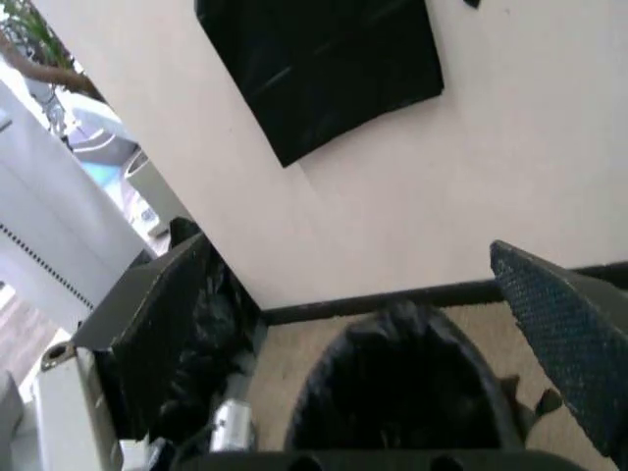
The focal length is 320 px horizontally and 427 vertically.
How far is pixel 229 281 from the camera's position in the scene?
3.331ft

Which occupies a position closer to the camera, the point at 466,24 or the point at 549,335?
the point at 549,335

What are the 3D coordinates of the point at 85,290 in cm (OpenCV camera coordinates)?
(-84.5, 15.4, 118.7)

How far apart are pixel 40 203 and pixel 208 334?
2.368ft

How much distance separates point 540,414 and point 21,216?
1.495m

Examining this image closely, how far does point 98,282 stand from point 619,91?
148.8 cm

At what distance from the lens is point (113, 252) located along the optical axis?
49.75 inches

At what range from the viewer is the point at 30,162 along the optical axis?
1095mm

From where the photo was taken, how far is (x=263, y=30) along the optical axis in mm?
488

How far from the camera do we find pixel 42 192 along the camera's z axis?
111.2 centimetres

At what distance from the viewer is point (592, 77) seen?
419 mm

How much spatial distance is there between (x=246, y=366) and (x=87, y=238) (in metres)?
0.742

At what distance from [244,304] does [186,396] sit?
260 millimetres

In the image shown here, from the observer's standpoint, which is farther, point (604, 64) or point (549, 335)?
point (604, 64)

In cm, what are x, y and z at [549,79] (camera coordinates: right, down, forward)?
(33.1, -16.2, 43.6)

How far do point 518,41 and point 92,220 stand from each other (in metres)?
1.384

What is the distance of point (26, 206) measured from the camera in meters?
1.075

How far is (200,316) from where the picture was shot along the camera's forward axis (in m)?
0.956

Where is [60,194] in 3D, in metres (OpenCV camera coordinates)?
(-0.911, -0.113, 1.149)

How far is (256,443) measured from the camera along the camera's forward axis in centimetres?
83.1
